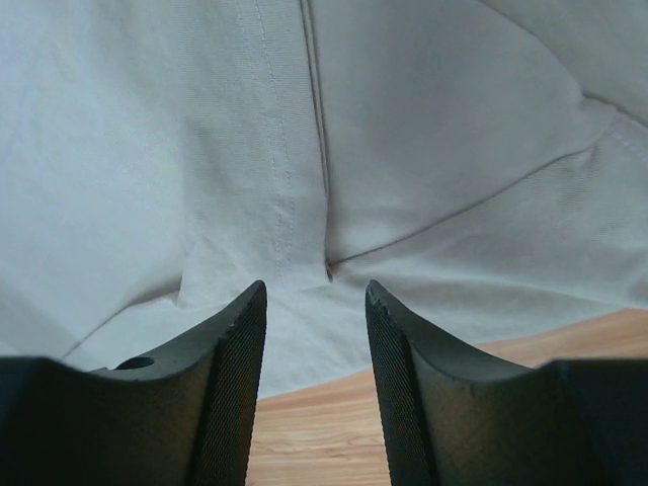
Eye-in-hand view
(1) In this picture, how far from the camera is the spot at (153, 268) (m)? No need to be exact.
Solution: 0.25 metres
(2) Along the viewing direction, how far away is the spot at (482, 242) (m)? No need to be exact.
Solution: 0.16 metres
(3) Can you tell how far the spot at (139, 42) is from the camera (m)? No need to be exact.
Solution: 0.16 metres
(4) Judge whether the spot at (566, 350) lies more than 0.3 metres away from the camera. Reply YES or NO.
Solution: NO
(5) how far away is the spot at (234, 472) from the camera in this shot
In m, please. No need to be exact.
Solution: 0.09 metres
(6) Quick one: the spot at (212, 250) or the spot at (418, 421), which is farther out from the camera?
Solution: the spot at (212, 250)
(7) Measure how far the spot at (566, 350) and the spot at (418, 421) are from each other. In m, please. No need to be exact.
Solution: 0.14 metres
